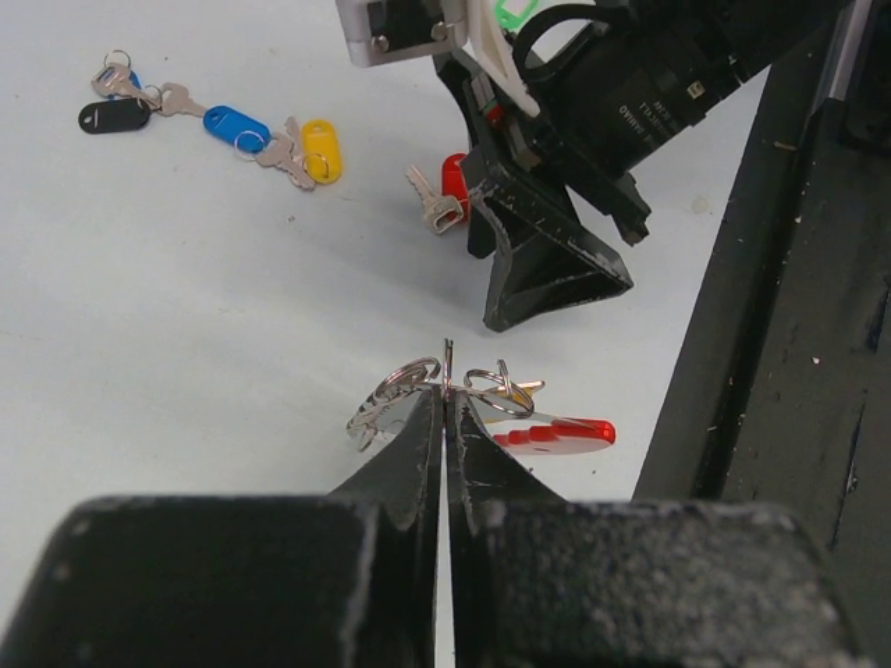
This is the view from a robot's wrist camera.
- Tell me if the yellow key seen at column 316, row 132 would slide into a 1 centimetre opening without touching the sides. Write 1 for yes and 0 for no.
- 0
